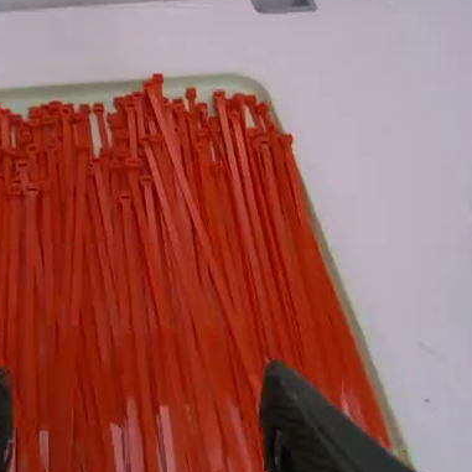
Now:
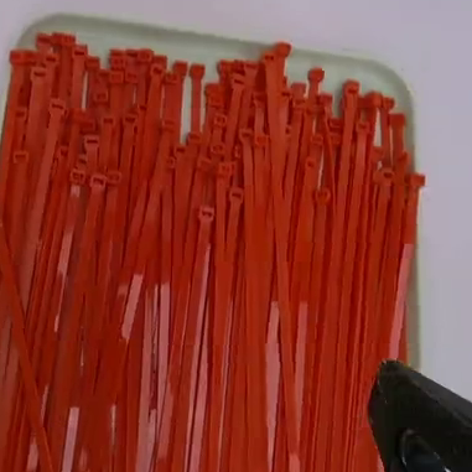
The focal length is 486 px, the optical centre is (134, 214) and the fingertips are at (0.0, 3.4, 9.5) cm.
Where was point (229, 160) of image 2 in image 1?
[135, 158]
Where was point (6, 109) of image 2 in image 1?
out of view
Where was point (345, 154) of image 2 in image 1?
[226, 136]
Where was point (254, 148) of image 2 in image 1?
[153, 145]
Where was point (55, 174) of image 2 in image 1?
out of view
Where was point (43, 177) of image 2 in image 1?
out of view
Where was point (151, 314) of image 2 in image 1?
[95, 272]
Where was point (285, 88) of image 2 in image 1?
[167, 103]
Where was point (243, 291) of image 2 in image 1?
[169, 240]
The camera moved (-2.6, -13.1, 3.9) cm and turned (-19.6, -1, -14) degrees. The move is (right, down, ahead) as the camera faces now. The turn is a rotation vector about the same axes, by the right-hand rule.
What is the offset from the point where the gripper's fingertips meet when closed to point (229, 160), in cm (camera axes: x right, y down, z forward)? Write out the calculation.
In image 1: (135, 158)
Lens distortion: small
With the camera's turn undone = (135, 158) rotated by (19.6, 1, 14) degrees = (181, -20)
Shift in y = -20 − 160 = -180 px
Pixels from centre = -20 − 214 = -234 px
Depth = (focal length × move down − pixels from centre × move ahead) ÷ shift = (486 × (-13.1) − (-234) × 3.9) ÷ (-180) = (-6366.6 − (-912.6)) ÷ (-180) = -5454 ÷ (-180) = 30.3 cm
Right of the camera = (x − centre x) × depth ÷ focal length = (229 − 134) × 30.3 ÷ 486 = 5.9 cm
Down from the camera = (y − centre y) × depth ÷ focal length = (160 − 214) × 30.3 ÷ 486 = -3.4 cm
From the fingertips = (right, down, depth) − fingertips = (5.9, -3.4, 30.3) − (0.0, 3.4, 9.5) = (5.9, -6.8, 20.8) cm
Between the fingers? no
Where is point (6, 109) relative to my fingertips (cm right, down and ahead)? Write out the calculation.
In image 1: out of view, so can't triangulate
Depth by eye ≈ 29.0 cm
Right of the camera = (x − centre x) × depth ÷ focal length = (6 − 134) × 29.0 ÷ 486 = -7.6 cm
Down from the camera = (y − centre y) × depth ÷ focal length = (109 − 214) × 29.0 ÷ 486 = -6.3 cm
From the fingertips = (right, down, depth) − fingertips = (-7.6, -6.3, 29.0) − (0.0, 3.4, 9.5) = (-7.6, -9.7, 19.5) cm
Between the fingers? no
